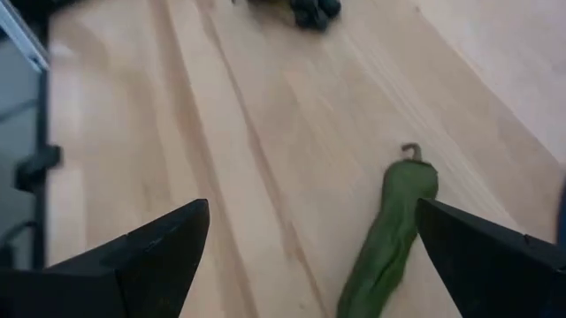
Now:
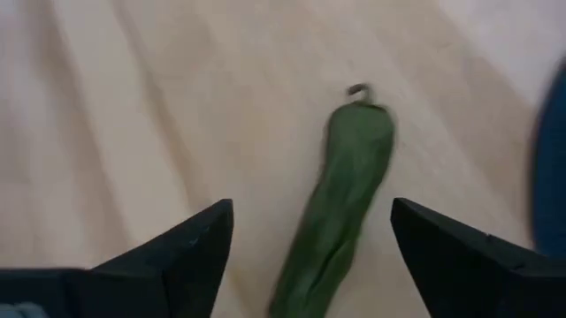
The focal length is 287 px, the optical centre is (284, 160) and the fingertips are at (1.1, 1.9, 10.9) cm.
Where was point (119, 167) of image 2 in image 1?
[232, 196]
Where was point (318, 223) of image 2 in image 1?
[376, 247]
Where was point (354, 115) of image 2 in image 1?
[405, 169]
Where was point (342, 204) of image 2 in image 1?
[394, 235]
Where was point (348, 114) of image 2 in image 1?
[401, 168]
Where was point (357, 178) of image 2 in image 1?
[406, 217]
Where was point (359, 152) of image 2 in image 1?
[408, 199]
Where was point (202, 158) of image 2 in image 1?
[290, 194]
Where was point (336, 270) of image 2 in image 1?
[389, 281]
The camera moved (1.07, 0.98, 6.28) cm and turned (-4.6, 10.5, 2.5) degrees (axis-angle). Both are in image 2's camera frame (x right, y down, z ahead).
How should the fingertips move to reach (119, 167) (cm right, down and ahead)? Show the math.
In image 1: (232, 196)
Lens distortion: small
Corrected for the turn = (232, 196) rotated by (4.6, -10.5, -2.5) degrees = (177, 177)
Shift in x = 177 - 119 = 58 px
Pixels from centre = 177 - 284 = -107 px
Depth = (focal length × move right - pixels from centre × move ahead) / shift = (287 × 1.07 - (-107) × 6.28) / 58 = (307.09 - (-671.96)) / 58 = 979.05 / 58 = 16.9 cm
Right of the camera = (x - centre x) × depth / focal length = (119 - 284) × 16.9 / 287 = -9.7 cm
Down from the camera = (y - centre y) × depth / focal length = (167 - 160) × 16.9 / 287 = 0.4 cm
Offset = (right, down, depth) - fingertips = (-9.7, 0.4, 16.9) - (1.1, 1.9, 10.9) = (-10.8, -1.5, 6.0) cm
Is that point where the fingertips would close? no
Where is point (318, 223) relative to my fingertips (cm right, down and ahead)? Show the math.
In image 1: (376, 247)
Lens distortion: small
Corrected for the turn = (376, 247) rotated by (4.6, -10.5, -2.5) degrees = (322, 217)
Shift in y = 217 - 223 = -6 px, too small to triangulate
Depth ≈ 12.8 cm
Right of the camera = (x - centre x) × depth / focal length = (318 - 284) × 12.8 / 287 = 1.5 cm
Down from the camera = (y - centre y) × depth / focal length = (223 - 160) × 12.8 / 287 = 2.8 cm
Offset = (right, down, depth) - fingertips = (1.5, 2.8, 12.8) - (1.1, 1.9, 10.9) = (0.4, 0.9, 1.9) cm
Is that point where the fingertips would close? maybe
